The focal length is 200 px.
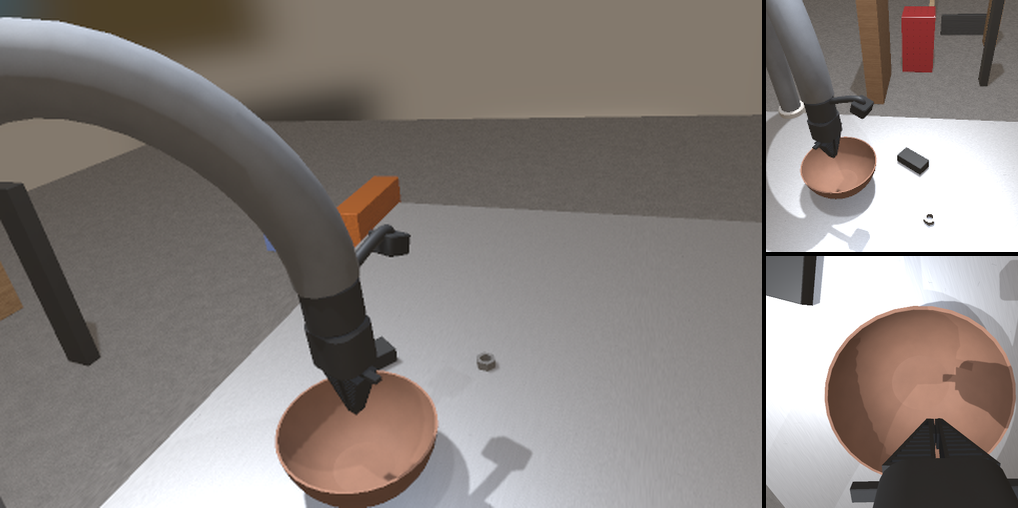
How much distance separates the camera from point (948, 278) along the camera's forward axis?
0.732ft

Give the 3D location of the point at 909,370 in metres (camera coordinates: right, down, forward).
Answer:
(0.025, -0.015, 0.260)

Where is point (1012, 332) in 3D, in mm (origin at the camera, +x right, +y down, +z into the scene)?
(153, -63, 231)

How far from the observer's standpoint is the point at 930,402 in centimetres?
27.0

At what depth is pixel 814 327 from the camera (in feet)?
0.86

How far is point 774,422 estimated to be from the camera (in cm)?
31.3

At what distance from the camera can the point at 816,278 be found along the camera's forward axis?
0.24 m

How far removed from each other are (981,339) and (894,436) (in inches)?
6.40

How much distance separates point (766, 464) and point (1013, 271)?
1.415 ft

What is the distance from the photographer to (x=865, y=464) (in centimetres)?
22.6

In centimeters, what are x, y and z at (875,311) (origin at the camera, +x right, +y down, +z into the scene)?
(-1.8, -8.4, 24.6)

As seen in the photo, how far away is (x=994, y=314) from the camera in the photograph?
22.7 cm

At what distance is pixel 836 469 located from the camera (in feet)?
1.08

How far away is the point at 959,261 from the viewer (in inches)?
8.51
